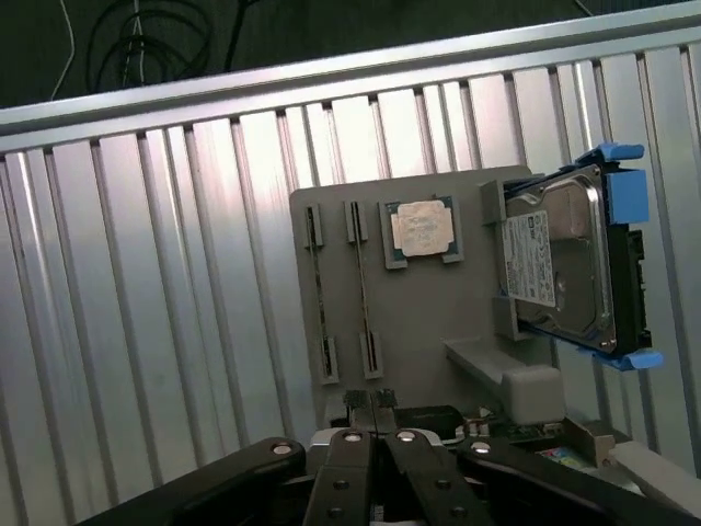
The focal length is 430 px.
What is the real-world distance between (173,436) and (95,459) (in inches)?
2.74

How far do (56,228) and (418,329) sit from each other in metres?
0.319

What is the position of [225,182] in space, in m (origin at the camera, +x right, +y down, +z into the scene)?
(-0.105, -0.073, 0.366)

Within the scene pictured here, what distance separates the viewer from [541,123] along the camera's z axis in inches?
14.75

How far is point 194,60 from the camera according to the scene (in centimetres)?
118.6

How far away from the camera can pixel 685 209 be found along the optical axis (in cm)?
38.2

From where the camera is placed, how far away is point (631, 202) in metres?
0.216

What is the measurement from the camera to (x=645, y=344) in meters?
0.222

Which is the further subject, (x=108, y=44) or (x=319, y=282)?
(x=108, y=44)

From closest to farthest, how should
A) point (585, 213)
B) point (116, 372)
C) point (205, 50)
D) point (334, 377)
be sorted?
point (585, 213), point (334, 377), point (116, 372), point (205, 50)

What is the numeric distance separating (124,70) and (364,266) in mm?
1181

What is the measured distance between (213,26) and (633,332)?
1.301m

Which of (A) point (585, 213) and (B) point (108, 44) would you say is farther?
(B) point (108, 44)

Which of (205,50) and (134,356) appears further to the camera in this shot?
(205,50)

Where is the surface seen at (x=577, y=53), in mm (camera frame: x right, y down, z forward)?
(200, -189, 374)

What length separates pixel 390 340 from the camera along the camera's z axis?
36.4 centimetres

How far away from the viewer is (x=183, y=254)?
0.365 meters

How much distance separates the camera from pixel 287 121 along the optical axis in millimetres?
367

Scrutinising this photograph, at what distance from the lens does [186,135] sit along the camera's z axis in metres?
0.369

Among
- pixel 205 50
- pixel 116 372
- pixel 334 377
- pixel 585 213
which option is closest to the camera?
pixel 585 213

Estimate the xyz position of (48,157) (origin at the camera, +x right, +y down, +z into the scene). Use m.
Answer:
(-0.258, -0.096, 0.366)

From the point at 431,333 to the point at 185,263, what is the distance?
0.710 ft

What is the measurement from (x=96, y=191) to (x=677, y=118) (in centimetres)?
51.2
